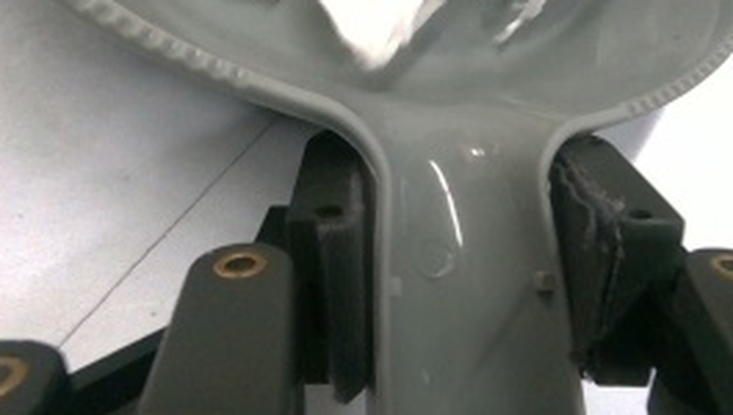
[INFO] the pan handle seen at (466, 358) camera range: 3in
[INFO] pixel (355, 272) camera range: 3in
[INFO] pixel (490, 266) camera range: 3in
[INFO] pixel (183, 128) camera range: 4in
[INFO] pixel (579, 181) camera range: 3in
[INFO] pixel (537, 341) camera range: 3in
